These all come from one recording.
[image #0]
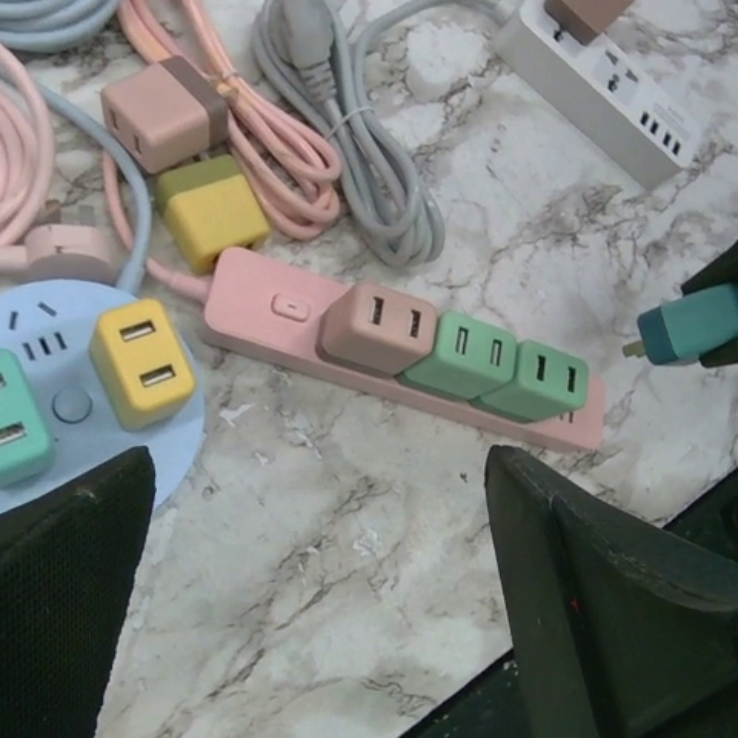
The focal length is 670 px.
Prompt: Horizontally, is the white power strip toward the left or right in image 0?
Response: Right

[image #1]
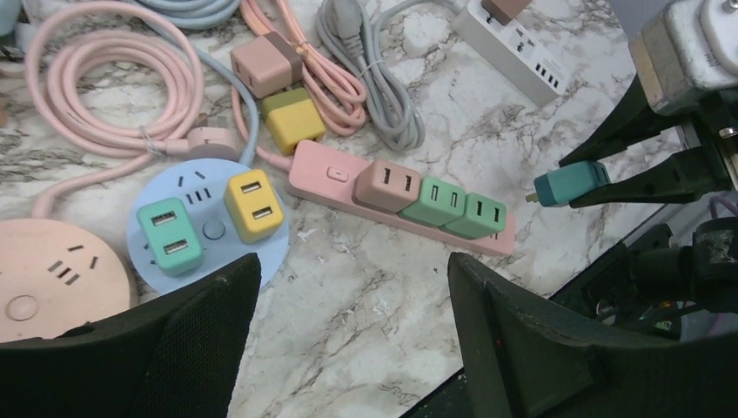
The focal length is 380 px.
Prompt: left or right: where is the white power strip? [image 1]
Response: Right

